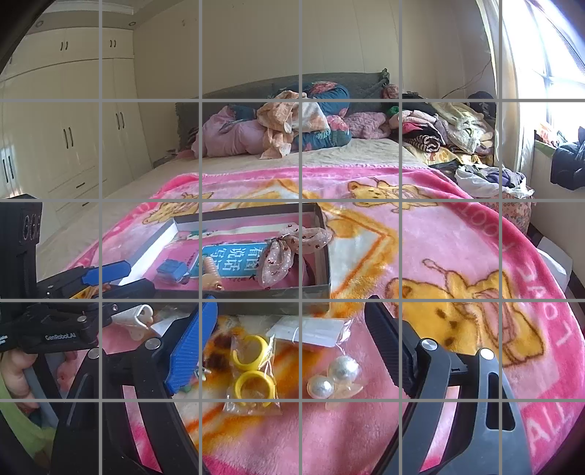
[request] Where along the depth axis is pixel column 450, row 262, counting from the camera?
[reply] I'd say 10.6 in.
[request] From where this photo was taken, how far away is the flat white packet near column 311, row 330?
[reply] 7.7 in from the camera.
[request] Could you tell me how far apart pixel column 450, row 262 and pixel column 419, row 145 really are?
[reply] 53.4 in
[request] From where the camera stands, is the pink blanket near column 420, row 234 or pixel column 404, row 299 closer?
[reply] It looks like pixel column 404, row 299 is nearer.
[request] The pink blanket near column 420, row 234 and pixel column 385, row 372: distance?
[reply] 10.2 in
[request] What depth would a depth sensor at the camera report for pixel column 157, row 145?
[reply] Close to 94.4 in.
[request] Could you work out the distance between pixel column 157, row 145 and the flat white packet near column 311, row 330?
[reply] About 123.3 in, straight-line.
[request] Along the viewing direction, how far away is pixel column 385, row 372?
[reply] Roughly 6.2 in.
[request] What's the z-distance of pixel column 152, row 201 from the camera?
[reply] That's 25.8 in.
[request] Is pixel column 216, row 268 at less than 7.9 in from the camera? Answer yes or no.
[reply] No.
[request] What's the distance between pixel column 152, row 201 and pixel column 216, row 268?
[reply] ~20.8 in
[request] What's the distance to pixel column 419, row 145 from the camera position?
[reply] 49.7 in or so.
